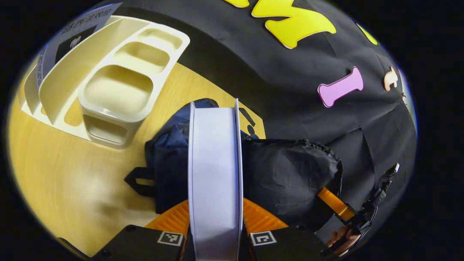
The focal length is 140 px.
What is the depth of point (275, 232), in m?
0.064
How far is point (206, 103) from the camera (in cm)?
41.4
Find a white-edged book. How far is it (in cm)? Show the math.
Location: (215, 183)
Edges: (187, 188), (243, 186)
Size in the image = sqrt((243 - 187)^2 + (188 - 186)^2) = 56 px
Physical size ≈ 4.3 cm
Depth = focal length * physical size / size in the image = 140 * 4.3 / 56 = 10.8 cm
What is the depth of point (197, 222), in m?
0.091
